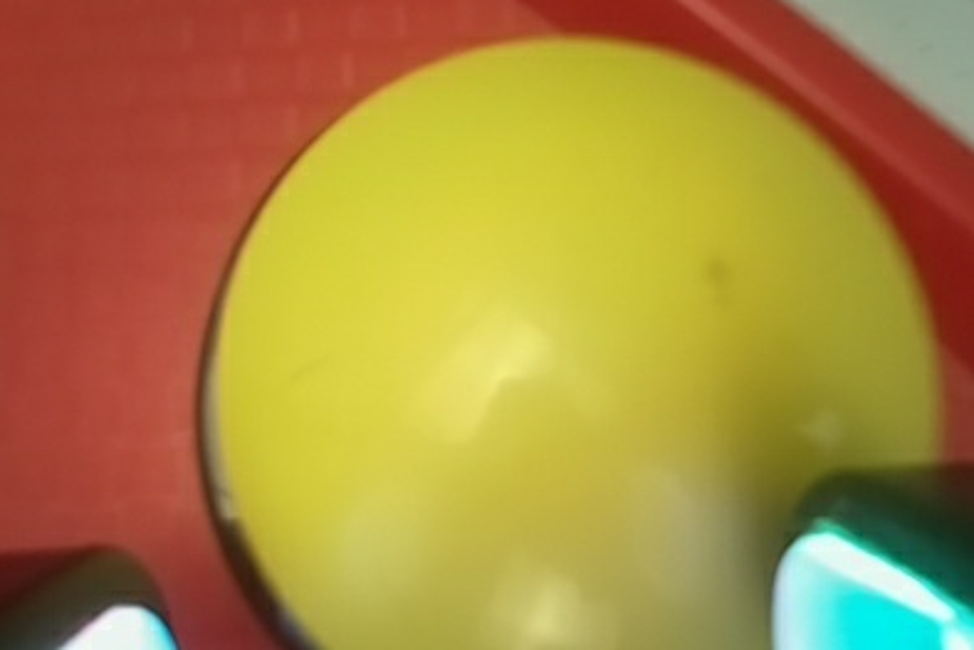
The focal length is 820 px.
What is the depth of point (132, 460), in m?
0.108
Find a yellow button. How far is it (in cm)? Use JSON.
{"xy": [567, 307], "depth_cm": 7.3}
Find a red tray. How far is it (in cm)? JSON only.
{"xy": [50, 23], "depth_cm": 12.1}
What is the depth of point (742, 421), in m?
0.072
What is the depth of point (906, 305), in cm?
7.9
